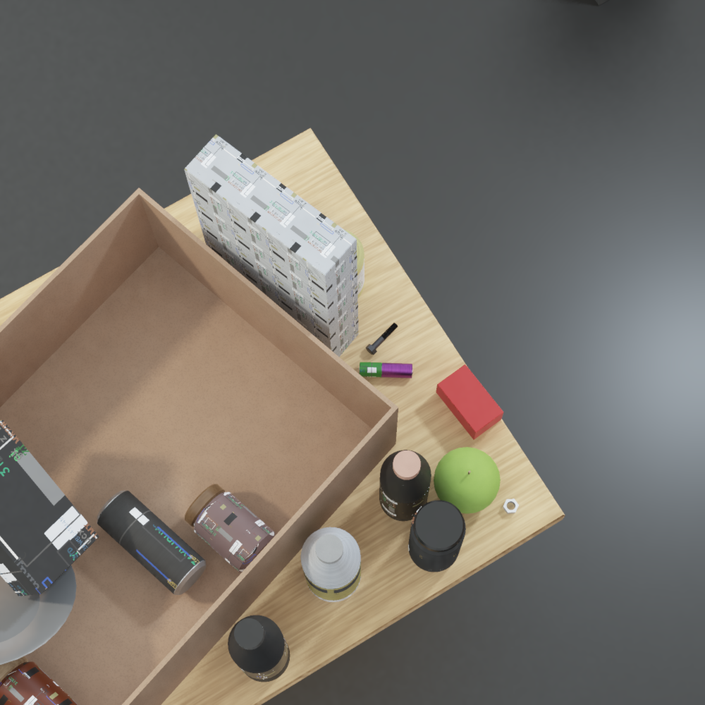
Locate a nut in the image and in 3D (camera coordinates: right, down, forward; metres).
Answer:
[508,510], at (0.186, 0.189, 1.747)

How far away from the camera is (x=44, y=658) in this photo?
1.707 m

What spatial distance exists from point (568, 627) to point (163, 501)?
0.976 meters

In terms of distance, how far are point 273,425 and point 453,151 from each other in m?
1.104

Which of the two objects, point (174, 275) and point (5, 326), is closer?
point (5, 326)

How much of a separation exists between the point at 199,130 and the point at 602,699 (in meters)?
1.265

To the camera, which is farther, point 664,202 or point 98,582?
point 664,202

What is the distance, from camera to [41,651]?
1.709 m

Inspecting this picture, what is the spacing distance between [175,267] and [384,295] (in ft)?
0.874

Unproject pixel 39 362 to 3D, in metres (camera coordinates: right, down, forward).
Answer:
(-0.385, 0.013, 1.803)

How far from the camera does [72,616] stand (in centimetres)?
172.1

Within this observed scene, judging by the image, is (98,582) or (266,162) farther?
(266,162)

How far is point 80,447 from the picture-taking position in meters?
1.782

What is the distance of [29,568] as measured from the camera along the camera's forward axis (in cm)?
161.0

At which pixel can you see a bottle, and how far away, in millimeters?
[259,648], 1512 millimeters

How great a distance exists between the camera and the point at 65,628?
1.717 meters

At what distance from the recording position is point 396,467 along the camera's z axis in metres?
1.588

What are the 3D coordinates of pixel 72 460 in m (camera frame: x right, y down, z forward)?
(-0.339, 0.131, 1.777)

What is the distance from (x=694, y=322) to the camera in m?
2.640
